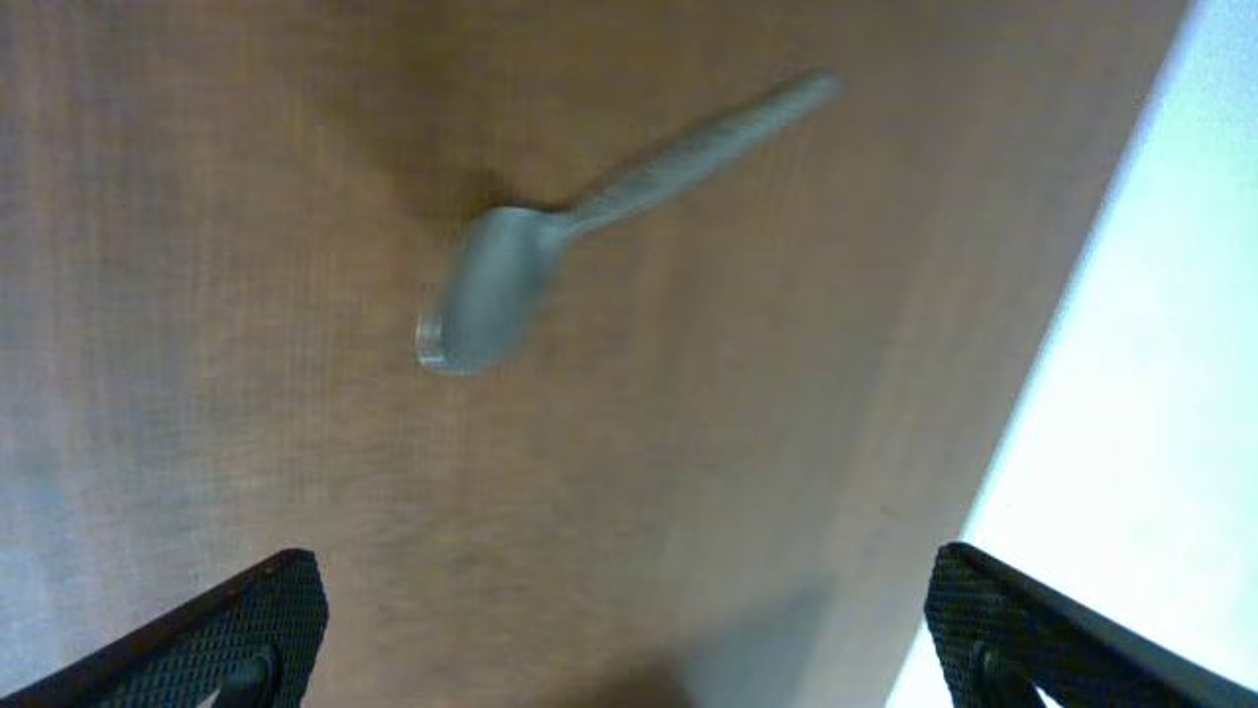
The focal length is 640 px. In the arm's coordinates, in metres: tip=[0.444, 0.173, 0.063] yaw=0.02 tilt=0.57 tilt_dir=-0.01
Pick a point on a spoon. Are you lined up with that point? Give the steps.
Spoon: at (521, 236)
Spot straight below the gripper: (457, 376)
Offset right in the picture ≈ 0.018 m
Offset up in the picture ≈ 0.032 m
Picture right, in the arm's axes = (cos(yaw), sin(yaw)) = (cos(0.02), sin(0.02)) = (1.000, 0.020)
Picture up, in the arm's axes = (-sin(yaw), cos(yaw)) = (-0.020, 1.000)
Move = offset right · picture right + offset up · picture up = 0.018 · (1.000, 0.020) + 0.032 · (-0.020, 1.000) = (0.017, 0.032) m
Goal = tip + move = (0.444, 0.173) + (0.017, 0.032) = (0.461, 0.205) m
Distance to move = √(0.017² + 0.032²) = 0.036 m
Lined up (within 0.02 m)? 0.036 ≥ 0.02, so no
